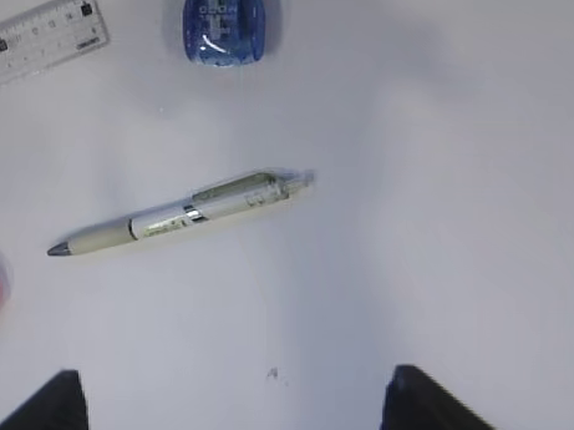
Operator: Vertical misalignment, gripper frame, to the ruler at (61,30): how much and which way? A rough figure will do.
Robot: up: 5 centimetres
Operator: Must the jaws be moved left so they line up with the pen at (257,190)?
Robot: no
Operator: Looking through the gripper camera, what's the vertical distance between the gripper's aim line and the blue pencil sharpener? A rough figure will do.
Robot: up: 6 centimetres
